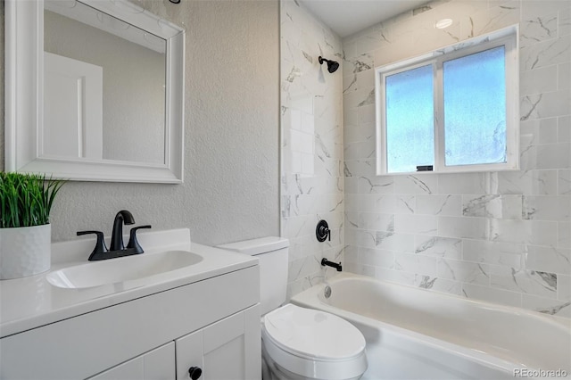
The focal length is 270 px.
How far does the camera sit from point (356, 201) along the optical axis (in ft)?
8.05

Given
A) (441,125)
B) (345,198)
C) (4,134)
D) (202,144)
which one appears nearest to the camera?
(4,134)

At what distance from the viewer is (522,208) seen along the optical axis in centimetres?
171

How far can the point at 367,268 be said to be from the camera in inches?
93.9

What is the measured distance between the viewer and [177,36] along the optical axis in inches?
51.4

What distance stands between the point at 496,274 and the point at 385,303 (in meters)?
0.80

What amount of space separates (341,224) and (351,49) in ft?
5.33

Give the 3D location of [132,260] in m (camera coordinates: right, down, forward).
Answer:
(-0.60, 0.28, 1.05)

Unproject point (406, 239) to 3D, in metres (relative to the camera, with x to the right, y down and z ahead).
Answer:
(0.98, 0.40, 2.18)

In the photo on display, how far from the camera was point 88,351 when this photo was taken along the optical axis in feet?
1.99

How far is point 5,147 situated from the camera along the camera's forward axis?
87 centimetres

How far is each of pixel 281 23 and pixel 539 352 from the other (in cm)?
264

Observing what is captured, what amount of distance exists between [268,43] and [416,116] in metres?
1.34

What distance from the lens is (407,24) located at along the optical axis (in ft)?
7.12

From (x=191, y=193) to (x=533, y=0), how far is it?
93.3 inches

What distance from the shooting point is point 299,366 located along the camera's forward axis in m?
1.15

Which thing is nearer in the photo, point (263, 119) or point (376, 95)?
point (263, 119)

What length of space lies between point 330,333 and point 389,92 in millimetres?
2017

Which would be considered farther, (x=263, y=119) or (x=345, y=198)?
(x=345, y=198)

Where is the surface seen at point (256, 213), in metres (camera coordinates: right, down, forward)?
(-0.19, 0.15, 1.72)

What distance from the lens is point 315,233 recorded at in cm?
217

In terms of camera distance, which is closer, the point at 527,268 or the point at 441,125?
the point at 527,268

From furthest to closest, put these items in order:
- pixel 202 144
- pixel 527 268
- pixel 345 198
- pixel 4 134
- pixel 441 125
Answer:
pixel 345 198
pixel 441 125
pixel 527 268
pixel 202 144
pixel 4 134
